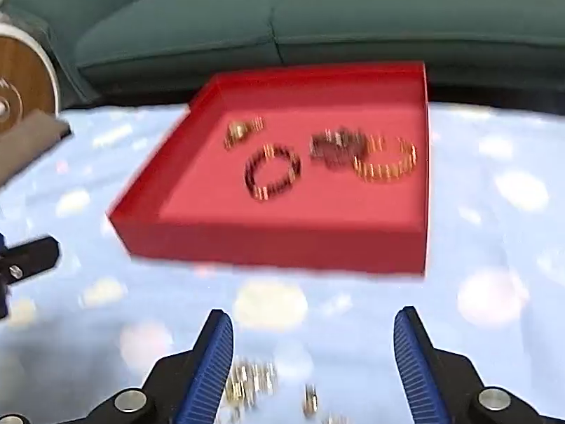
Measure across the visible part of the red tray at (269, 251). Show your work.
True size ≈ 25.3 cm
Edges: (140, 169), (429, 169)
Apparent size = 429 − 140 = 289 px
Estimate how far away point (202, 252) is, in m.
0.30
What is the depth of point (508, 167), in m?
0.35
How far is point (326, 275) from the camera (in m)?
0.29
